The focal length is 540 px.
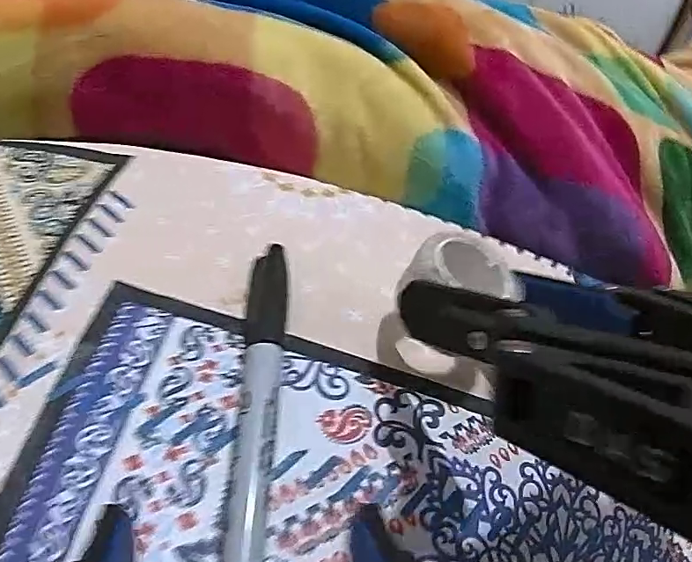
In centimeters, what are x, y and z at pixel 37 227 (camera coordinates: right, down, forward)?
(-11.9, -2.5, 18.7)

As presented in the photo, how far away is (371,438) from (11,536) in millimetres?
109

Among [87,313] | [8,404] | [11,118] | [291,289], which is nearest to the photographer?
[8,404]

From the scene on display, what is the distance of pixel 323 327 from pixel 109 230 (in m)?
0.090

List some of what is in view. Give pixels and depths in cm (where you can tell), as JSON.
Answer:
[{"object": "roll", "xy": [453, 281]}, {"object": "black-capped marker pen", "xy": [253, 431], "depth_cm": 14.7}]

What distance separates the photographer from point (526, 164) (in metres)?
0.315

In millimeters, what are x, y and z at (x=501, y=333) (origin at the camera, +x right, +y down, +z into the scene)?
(36, 11, 122)

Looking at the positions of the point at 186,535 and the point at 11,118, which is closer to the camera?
the point at 186,535

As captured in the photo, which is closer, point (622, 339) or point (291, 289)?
point (622, 339)

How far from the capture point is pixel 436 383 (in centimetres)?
18.5

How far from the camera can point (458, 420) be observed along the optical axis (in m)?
0.176

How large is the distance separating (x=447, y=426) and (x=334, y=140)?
0.583 ft

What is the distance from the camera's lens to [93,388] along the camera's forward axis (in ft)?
0.475

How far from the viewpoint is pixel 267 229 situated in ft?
0.708

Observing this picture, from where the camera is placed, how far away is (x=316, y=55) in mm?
297

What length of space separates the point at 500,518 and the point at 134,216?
17.3cm

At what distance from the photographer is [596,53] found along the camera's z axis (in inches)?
15.89

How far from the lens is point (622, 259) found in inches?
12.15
